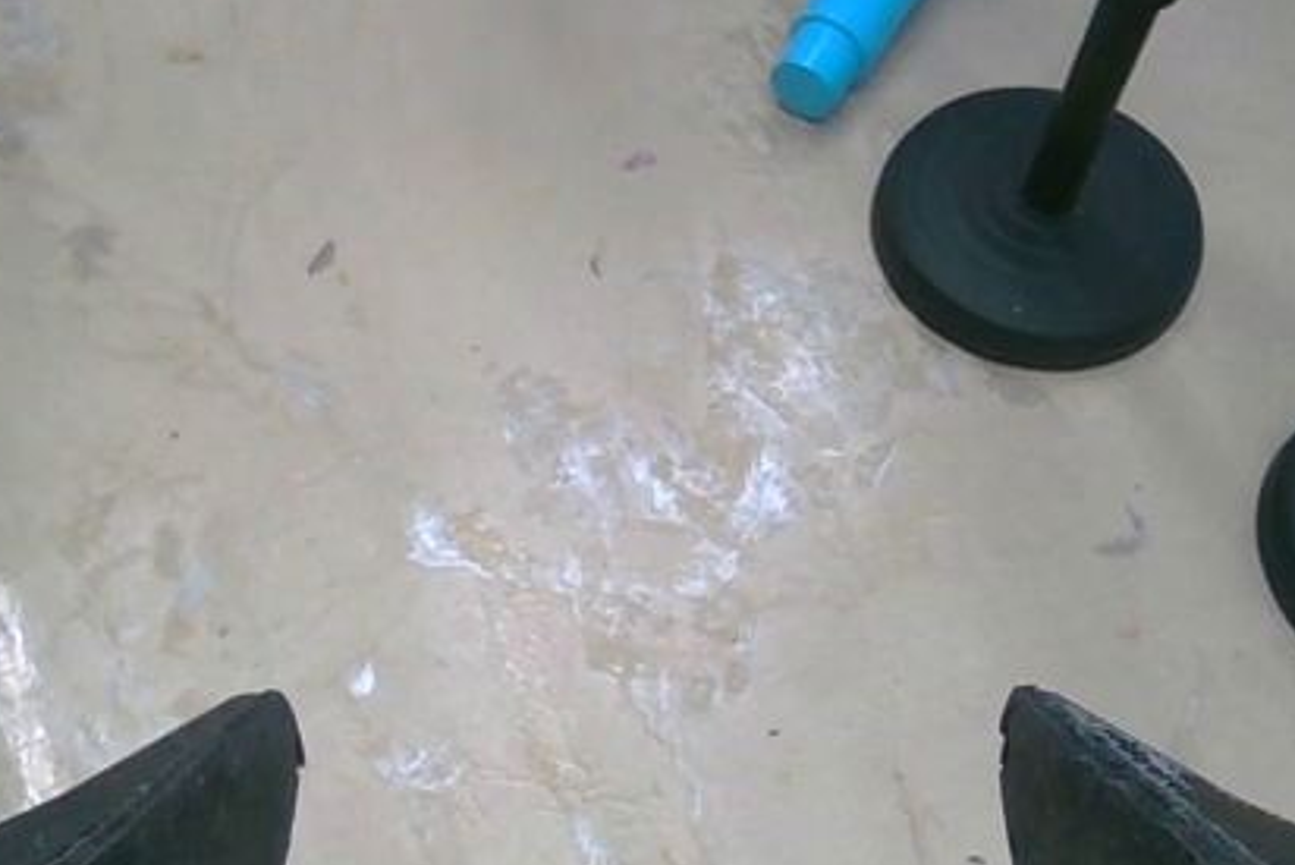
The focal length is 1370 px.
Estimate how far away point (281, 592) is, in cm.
40.0
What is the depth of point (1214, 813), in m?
0.108
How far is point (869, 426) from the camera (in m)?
0.429
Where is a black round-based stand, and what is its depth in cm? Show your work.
Position in the image: (1045, 287)
Opposite edges: (880, 179), (1193, 283)
Size in pixels = √((1193 - 880)² + (283 - 179)²) = 330 px
True size ≈ 10.7 cm
Depth = focal length · true size / size in pixels = 1370 · 10.7 / 330 = 44.4 cm
